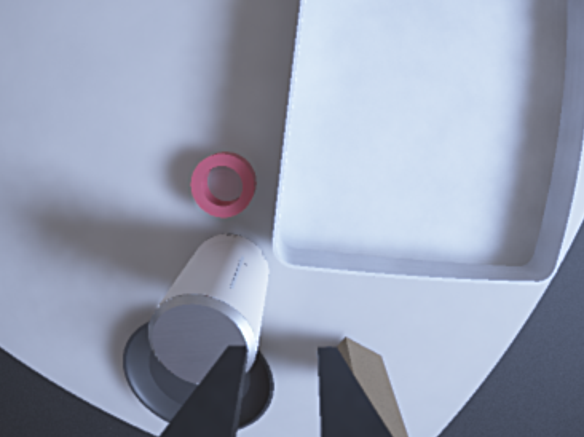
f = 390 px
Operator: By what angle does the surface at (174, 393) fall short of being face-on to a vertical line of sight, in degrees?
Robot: 2°
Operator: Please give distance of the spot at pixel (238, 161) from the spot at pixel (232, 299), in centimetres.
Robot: 11.3 cm
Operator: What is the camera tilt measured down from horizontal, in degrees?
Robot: 75°
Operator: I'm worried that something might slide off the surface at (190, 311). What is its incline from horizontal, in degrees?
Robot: 2°
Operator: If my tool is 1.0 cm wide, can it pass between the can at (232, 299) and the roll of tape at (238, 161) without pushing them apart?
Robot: yes
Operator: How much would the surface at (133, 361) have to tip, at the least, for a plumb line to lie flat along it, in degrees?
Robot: 58°
